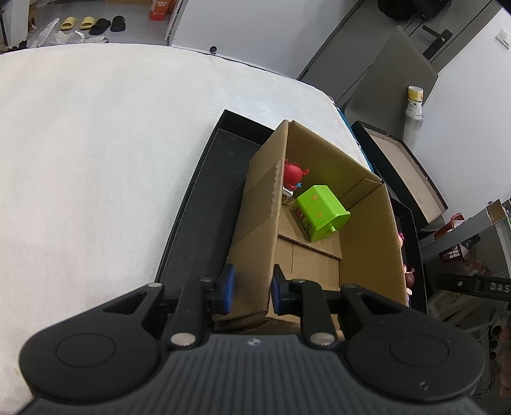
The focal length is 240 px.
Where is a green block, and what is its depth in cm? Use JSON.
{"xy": [322, 214], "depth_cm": 26.1}
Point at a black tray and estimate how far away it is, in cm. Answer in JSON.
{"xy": [199, 241], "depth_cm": 23.4}
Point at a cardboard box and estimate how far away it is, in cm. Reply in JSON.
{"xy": [362, 254], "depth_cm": 25.2}
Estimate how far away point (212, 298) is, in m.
0.09
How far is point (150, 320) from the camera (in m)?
0.07
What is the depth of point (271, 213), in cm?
16.1
